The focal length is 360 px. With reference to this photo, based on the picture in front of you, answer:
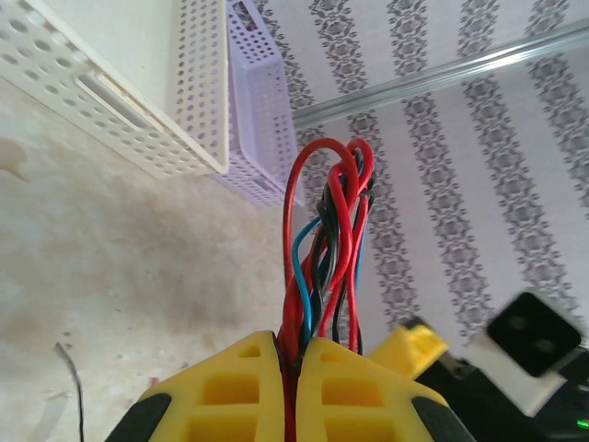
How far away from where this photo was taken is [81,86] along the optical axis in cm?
25.2

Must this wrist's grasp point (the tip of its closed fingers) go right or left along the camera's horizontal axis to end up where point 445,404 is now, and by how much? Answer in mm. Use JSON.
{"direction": "right", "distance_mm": 26}

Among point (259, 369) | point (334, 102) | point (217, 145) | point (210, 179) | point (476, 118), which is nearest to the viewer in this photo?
point (259, 369)

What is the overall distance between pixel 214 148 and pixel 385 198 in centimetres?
52.5

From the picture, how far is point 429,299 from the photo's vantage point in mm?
733

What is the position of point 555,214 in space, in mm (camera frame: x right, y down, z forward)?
(519, -19, 695)

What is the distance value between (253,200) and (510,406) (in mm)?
470

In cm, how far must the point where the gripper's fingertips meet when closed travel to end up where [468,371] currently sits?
19.2

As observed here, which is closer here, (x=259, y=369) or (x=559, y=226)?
(x=259, y=369)

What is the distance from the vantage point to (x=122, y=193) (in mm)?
338

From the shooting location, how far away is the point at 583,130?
0.72 meters

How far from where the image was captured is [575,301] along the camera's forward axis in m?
0.65

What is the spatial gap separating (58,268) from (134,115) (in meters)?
0.13

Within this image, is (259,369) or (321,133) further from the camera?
(321,133)

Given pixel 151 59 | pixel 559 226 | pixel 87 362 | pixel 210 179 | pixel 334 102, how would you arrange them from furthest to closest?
1. pixel 334 102
2. pixel 559 226
3. pixel 210 179
4. pixel 151 59
5. pixel 87 362

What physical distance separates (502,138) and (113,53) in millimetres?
749

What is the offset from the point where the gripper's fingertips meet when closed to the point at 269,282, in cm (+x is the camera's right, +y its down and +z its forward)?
(-3.4, 6.8, 54.3)

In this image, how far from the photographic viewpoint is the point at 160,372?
335 millimetres

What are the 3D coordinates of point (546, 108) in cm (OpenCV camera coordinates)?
(54.0, -24.2, 74.9)

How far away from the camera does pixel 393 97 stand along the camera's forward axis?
2.840 feet

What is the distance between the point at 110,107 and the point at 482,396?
32.9cm

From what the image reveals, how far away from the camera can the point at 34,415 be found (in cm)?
22.3

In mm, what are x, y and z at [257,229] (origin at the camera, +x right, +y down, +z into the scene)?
(-55, 10, 637)

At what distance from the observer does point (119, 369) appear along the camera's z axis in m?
0.29

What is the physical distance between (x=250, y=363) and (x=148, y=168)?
1.096ft

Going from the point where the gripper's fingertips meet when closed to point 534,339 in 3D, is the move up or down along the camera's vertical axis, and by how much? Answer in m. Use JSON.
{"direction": "down", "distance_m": 0.037}

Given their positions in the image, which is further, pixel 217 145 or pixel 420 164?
pixel 420 164
